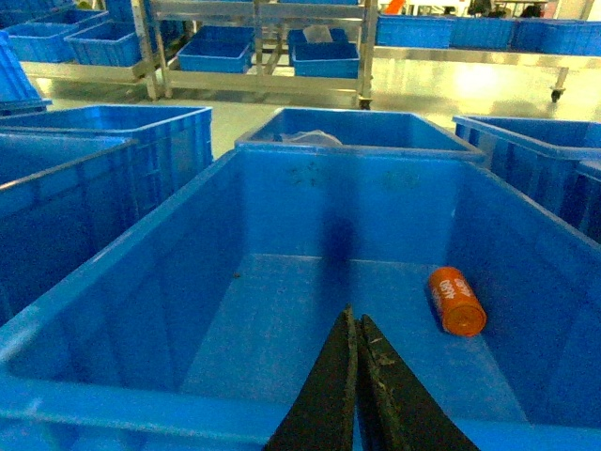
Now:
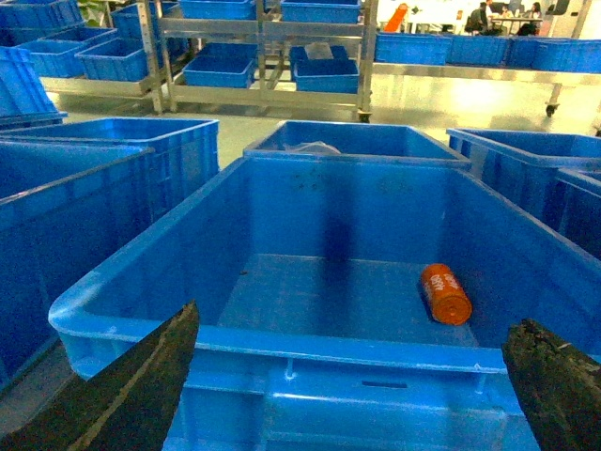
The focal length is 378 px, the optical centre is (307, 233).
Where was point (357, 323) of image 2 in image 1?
hidden
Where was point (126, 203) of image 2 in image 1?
[106, 201]
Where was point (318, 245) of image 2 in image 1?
[318, 245]
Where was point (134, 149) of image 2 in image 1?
[116, 141]
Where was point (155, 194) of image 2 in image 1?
[141, 188]
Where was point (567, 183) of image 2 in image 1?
[590, 177]
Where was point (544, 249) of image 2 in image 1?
[579, 261]
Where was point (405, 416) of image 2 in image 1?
out of view
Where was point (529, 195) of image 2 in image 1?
[546, 190]
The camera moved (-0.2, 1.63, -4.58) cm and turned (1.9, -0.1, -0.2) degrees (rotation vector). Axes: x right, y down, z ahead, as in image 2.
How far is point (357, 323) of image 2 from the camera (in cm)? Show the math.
Match in image 1: hidden, so can't triangulate
Depth ≈ 46.1 cm
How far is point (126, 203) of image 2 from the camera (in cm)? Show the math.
Match in image 1: (106, 201)
Lens distortion: small
With the camera's turn undone = (106, 201) rotated by (-1.9, 0.1, 0.2) degrees = (107, 213)
Shift in x = 107 - 126 = -19 px
Pixels from centre = 107 - 307 = -200 px
Depth = (focal length × move right - pixels from centre × move ahead) / shift = (378 × (-0.2) - (-200) × (-4.58)) / (-19) = (-75.6 - 916) / (-19) = -991.6 / (-19) = 52.2 cm
